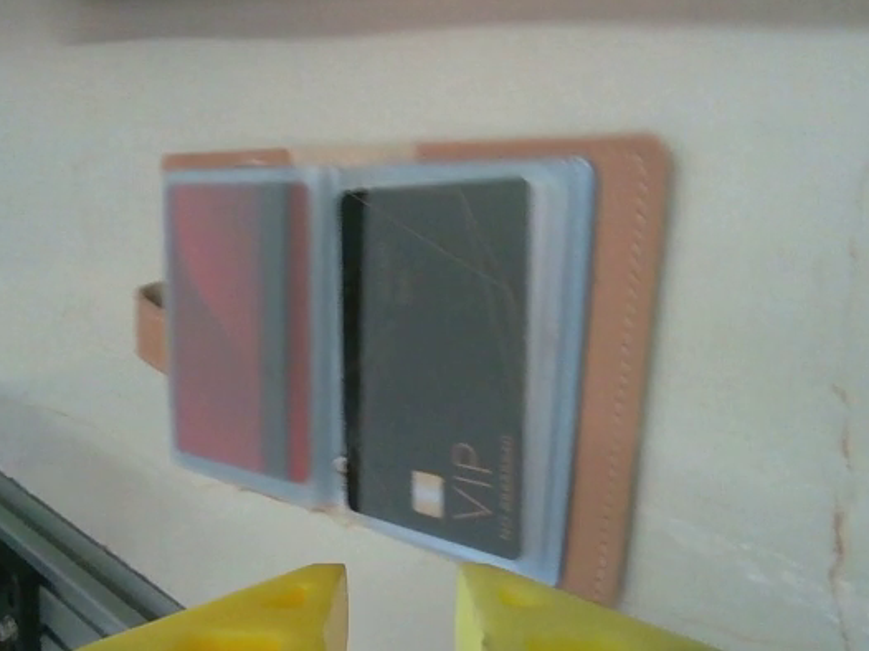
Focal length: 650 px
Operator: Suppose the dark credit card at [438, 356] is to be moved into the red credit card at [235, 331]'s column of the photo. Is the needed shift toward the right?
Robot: no
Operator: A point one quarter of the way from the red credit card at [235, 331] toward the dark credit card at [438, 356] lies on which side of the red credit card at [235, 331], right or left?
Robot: right
